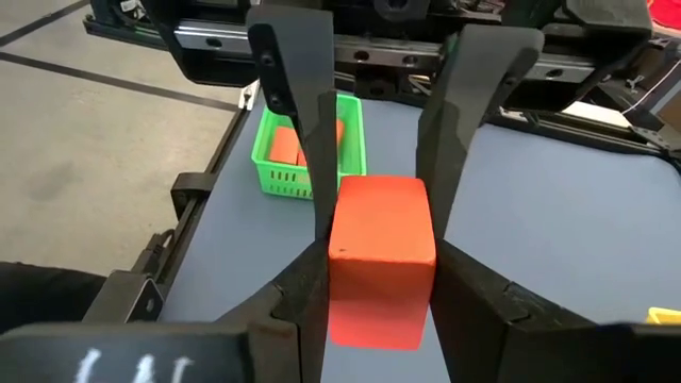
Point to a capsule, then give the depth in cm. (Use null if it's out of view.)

null

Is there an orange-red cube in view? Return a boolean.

true

